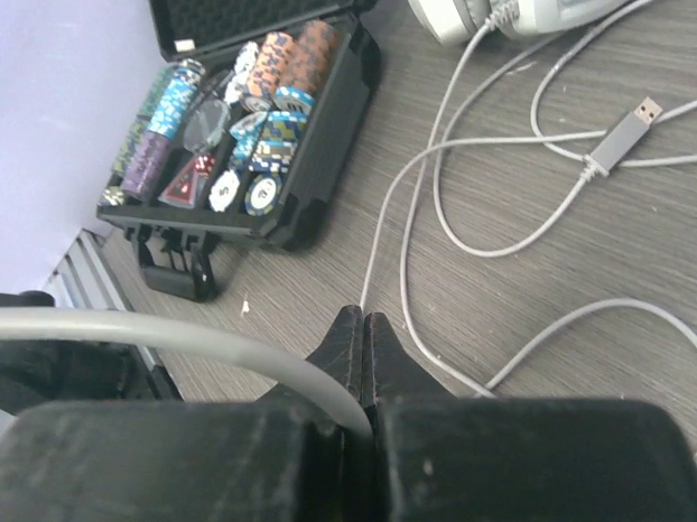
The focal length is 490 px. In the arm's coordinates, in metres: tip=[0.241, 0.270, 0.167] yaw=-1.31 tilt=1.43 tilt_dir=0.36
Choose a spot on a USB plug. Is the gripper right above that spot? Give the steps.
USB plug: pixel (634, 126)
Going straight down, the gripper lands at: (525, 414)
Offset right in the picture ≈ 0.094 m
Offset up in the picture ≈ 0.142 m
Picture right, in the arm's axes = (cos(yaw), sin(yaw)) = (cos(-1.31), sin(-1.31)) = (0.258, -0.966)
Picture up, in the arm's axes = (-sin(yaw), cos(yaw)) = (0.966, 0.258)
Move = offset right · picture right + offset up · picture up = 0.094 · (0.258, -0.966) + 0.142 · (0.966, 0.258) = (0.161, -0.054) m
Goal = tip + move = (0.241, 0.270) + (0.161, -0.054) = (0.402, 0.216) m
Distance to move = √(0.161² + (-0.054)²) = 0.170 m
Lined up (within 0.02 m)? 0.170 ≥ 0.02, so no
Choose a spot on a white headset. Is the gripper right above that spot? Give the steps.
White headset: pixel (453, 10)
Going straight down, the gripper lands at: (525, 414)
Offset right in the picture ≈ 0.019 m, after correcting for the viewing angle (in raw pixels, the point is left of the landing spot)
Offset up in the picture ≈ 0.238 m
Picture right, in the arm's axes = (cos(yaw), sin(yaw)) = (cos(-1.31), sin(-1.31)) = (0.258, -0.966)
Picture up, in the arm's axes = (-sin(yaw), cos(yaw)) = (0.966, 0.258)
Move = offset right · picture right + offset up · picture up = 0.019 · (0.258, -0.966) + 0.238 · (0.966, 0.258) = (0.235, 0.043) m
Goal = tip + move = (0.241, 0.270) + (0.235, 0.043) = (0.476, 0.313) m
Distance to move = √(0.235² + 0.043²) = 0.239 m
Lined up (within 0.02 m)? 0.239 ≥ 0.02, so no
